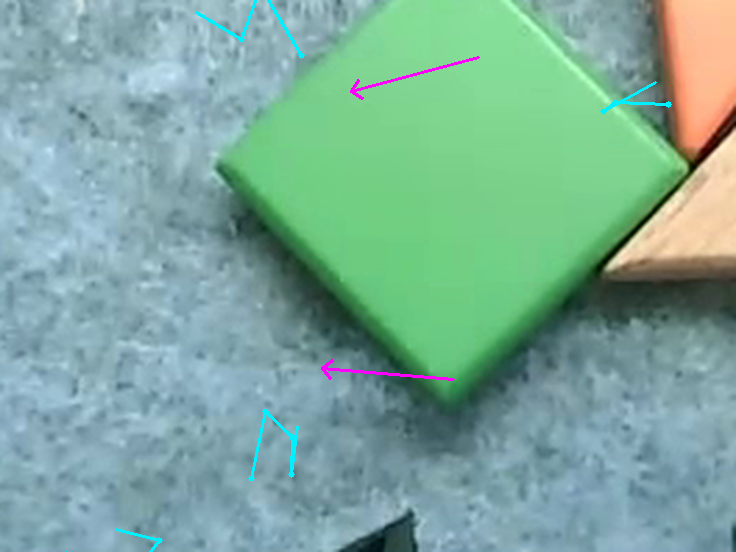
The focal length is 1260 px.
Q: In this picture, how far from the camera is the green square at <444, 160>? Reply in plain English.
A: It's about 12.9 cm away.
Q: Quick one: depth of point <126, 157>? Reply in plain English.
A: 14.3 cm.
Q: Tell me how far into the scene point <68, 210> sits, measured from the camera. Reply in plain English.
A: The depth is 14.2 cm.
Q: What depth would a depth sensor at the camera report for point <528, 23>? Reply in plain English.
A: Roughly 13.1 cm from the viewpoint.
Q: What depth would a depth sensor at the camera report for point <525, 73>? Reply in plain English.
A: 13.0 cm.
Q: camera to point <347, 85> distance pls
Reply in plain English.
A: The camera is 13.2 cm from point <347, 85>.
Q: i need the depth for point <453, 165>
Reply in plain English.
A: Roughly 12.9 cm from the viewpoint.
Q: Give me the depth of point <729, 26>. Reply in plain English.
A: Depth: 12.8 cm.
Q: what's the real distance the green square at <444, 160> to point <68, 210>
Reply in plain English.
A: It comes to 4.3 cm.
